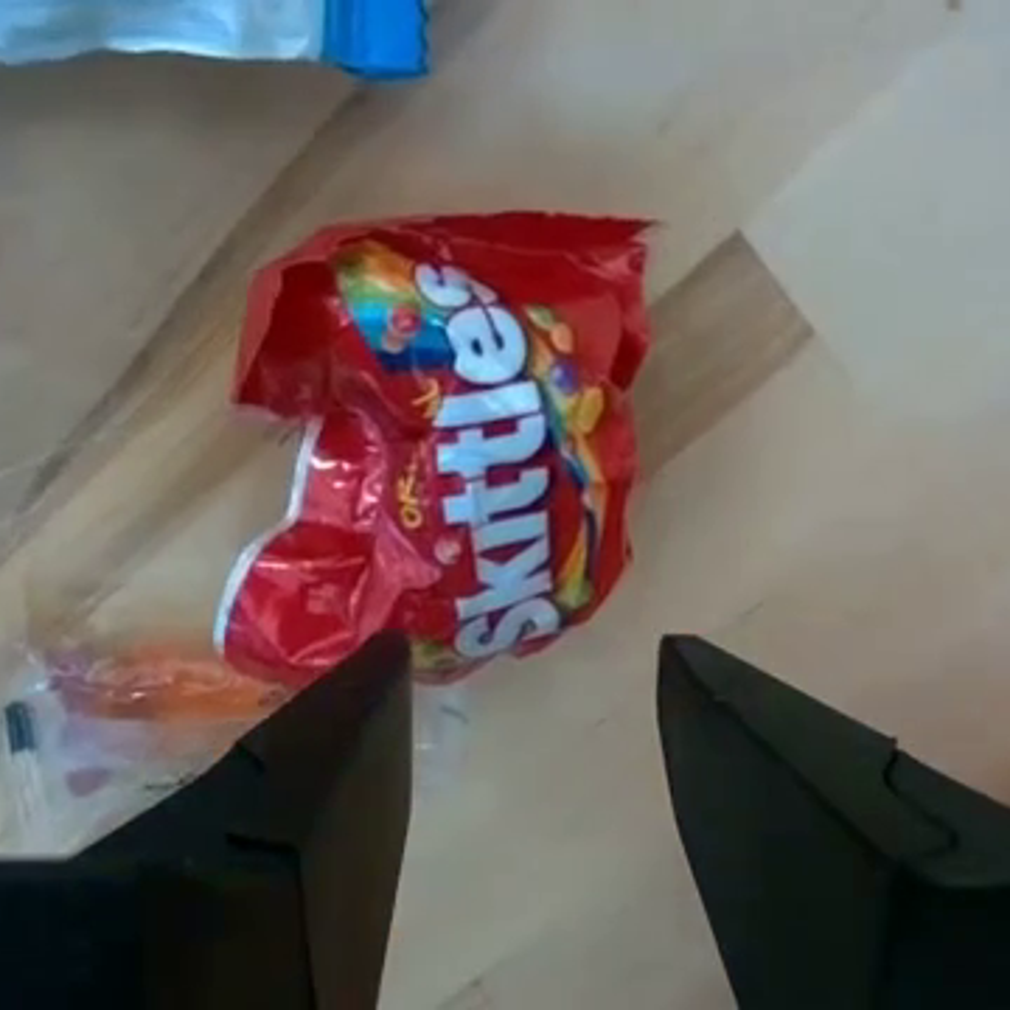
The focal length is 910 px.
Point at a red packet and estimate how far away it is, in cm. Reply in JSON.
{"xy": [444, 335], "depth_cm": 10.1}
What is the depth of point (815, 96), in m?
0.121
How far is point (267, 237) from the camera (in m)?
0.117
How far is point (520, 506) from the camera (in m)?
0.108
